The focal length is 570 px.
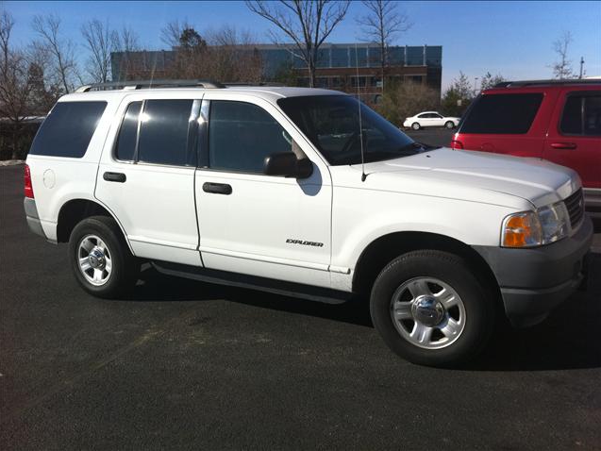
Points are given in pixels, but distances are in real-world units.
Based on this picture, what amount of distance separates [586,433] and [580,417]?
168 millimetres

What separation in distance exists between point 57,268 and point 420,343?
4.53 m

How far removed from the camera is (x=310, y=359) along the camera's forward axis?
13.0ft

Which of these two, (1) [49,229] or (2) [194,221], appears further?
(1) [49,229]

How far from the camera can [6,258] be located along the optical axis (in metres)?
7.05

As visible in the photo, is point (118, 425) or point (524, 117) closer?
point (118, 425)

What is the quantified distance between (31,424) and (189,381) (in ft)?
3.09

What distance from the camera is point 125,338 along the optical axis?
4429 millimetres

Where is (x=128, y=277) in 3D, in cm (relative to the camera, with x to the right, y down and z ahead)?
(-159, 49, 525)

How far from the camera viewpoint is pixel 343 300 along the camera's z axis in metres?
4.14

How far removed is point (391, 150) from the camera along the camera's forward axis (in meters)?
4.58

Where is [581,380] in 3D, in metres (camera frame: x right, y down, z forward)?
(1.74, 0.96, 3.51)

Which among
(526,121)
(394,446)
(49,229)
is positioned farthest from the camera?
(526,121)

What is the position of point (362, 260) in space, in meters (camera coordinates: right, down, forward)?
(0.44, 0.25, 3.97)

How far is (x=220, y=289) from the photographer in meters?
5.60

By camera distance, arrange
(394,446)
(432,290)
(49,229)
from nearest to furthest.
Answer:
(394,446) → (432,290) → (49,229)

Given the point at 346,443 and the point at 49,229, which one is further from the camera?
the point at 49,229

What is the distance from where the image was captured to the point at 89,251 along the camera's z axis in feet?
17.6

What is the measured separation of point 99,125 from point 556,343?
4.25 meters

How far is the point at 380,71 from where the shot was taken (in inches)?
1751

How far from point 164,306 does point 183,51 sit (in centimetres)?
1676

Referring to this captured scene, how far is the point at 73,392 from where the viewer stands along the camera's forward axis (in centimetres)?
355

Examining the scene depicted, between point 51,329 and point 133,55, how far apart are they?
10.8 metres
